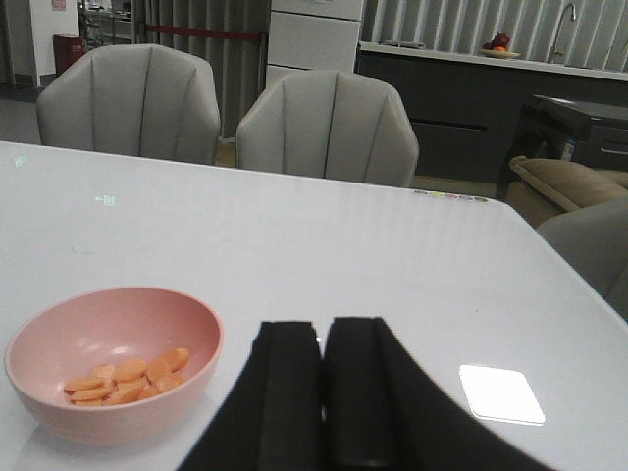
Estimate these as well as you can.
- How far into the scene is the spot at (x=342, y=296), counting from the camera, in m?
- 0.529 m.
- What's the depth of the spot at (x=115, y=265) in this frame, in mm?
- 536 mm.
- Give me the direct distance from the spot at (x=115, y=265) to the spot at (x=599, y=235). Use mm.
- 677 mm.
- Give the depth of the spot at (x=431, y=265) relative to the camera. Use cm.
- 62.8 cm.
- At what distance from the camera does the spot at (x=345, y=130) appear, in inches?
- 52.6 in.
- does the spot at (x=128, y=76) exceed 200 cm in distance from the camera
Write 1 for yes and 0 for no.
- 0
